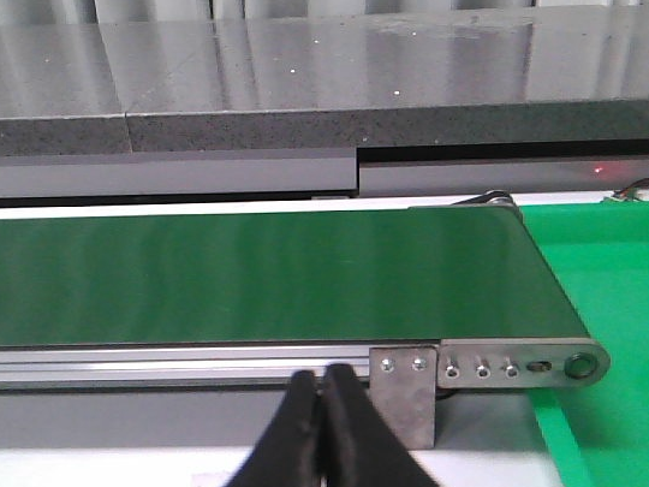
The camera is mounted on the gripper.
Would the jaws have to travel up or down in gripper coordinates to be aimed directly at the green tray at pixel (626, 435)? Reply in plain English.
To aim directly at the green tray at pixel (626, 435), the end effector must shift, in its own frame, down.
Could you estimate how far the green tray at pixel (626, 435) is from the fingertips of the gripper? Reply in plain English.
From the end effector fingertips to the green tray at pixel (626, 435) it is 26.8 cm.
